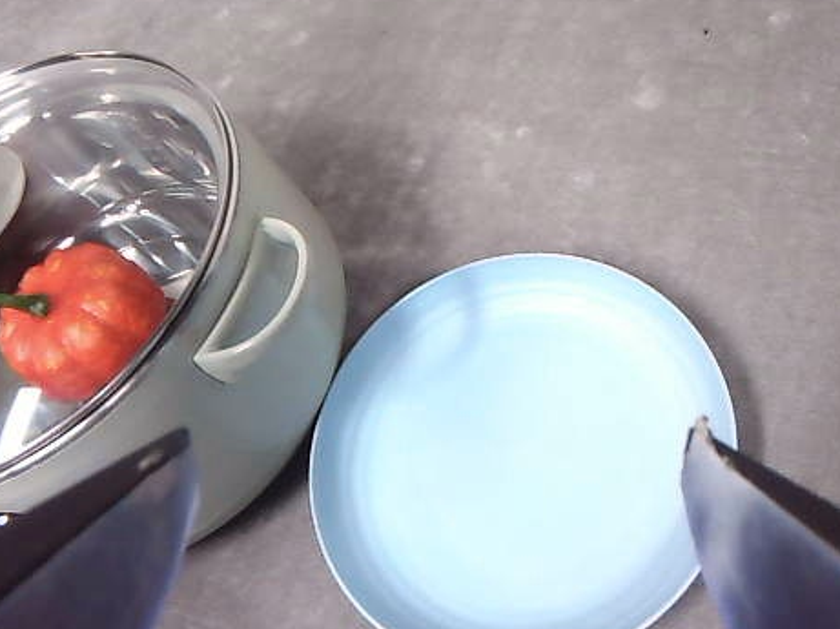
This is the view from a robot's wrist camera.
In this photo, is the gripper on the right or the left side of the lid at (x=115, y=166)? right
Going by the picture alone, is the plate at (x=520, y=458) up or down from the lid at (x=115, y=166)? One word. down
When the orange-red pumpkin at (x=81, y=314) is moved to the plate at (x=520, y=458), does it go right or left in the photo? right
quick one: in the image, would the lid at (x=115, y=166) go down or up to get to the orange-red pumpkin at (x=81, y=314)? down
